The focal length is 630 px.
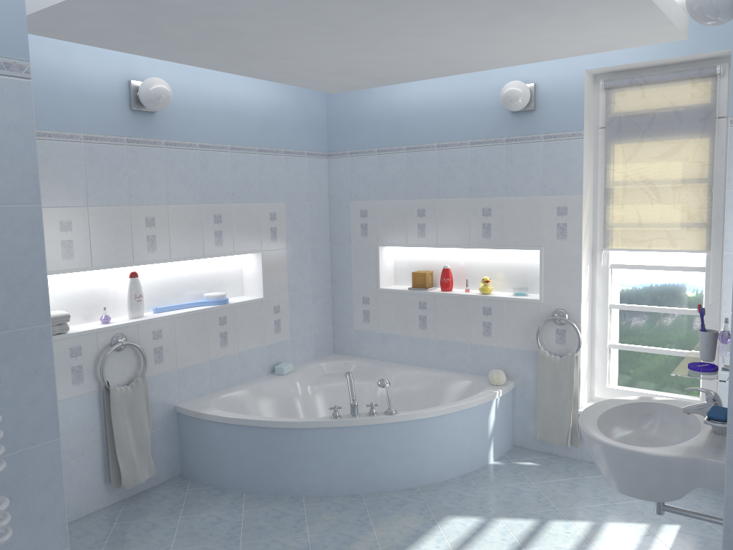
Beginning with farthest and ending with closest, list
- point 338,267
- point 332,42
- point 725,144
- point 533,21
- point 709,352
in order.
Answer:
point 338,267, point 725,144, point 332,42, point 533,21, point 709,352

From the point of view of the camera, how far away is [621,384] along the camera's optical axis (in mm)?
4020

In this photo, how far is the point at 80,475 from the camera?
11.2ft

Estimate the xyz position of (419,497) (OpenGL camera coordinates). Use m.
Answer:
(0.30, -1.25, -3.56)

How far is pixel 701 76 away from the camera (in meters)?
3.53

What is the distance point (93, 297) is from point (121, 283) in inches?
7.6

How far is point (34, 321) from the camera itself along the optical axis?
175 cm

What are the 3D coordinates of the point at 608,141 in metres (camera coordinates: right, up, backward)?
(1.48, 0.82, -3.88)

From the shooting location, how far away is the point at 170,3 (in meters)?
2.35

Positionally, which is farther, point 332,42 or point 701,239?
point 701,239

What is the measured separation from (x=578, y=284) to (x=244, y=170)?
228 cm

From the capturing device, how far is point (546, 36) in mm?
2964

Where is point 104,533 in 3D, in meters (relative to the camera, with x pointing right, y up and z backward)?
(-1.35, -1.32, -3.26)

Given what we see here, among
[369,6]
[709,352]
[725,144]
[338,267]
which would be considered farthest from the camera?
[338,267]

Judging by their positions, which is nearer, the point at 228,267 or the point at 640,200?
the point at 640,200

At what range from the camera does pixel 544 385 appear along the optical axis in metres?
4.04

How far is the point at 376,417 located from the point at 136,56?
8.00 feet

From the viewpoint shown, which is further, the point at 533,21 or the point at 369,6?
the point at 533,21

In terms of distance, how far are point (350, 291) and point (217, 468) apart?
1.76 meters

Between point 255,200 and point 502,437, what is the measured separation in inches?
89.6

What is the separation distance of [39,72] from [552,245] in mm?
3019

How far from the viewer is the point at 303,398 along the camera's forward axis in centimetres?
444

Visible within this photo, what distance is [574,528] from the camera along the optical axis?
319cm
